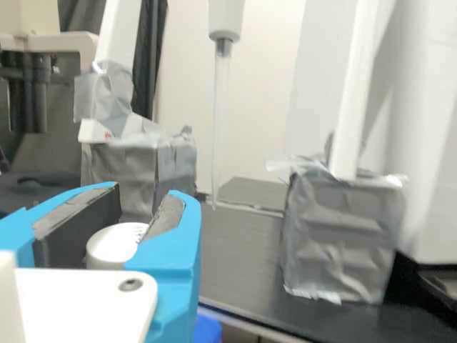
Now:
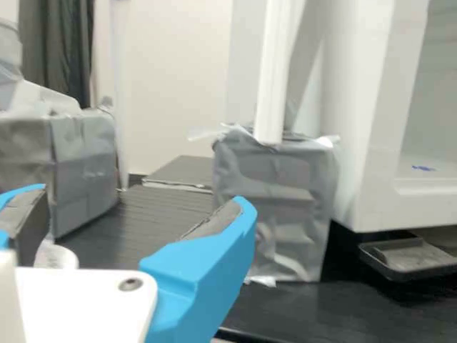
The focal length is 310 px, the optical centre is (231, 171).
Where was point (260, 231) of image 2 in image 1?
[329, 253]
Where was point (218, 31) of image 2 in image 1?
[272, 61]
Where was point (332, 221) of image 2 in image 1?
[397, 251]
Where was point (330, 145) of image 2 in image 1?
[400, 184]
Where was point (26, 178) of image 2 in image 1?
[133, 192]
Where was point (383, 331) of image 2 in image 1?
out of view
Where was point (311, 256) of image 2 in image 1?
[375, 280]
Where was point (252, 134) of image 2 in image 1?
[328, 170]
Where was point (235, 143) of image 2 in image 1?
[313, 177]
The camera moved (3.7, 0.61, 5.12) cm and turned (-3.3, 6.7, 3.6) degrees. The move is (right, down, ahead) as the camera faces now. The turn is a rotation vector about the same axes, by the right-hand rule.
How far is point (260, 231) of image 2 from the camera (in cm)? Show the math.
Match in image 1: (329, 253)
Lens distortion: small
Corrected for the turn = (329, 253) rotated by (3.3, -6.7, -3.6) degrees = (294, 227)
Disparity in x = 294 - 260 = 34 px
Pixels from centre = 294 - 231 = 63 px
Depth = (focal length * move right - pixels from centre * move ahead) / disparity = (310 * 3.7 - 63 * 5.12) / 34 = (1147 - 322.56) / 34 = 824.44 / 34 = 24.2 cm
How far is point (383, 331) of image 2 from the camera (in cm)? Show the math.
Match in image 1: out of view, so can't triangulate
Depth by eye ≈ 20.9 cm
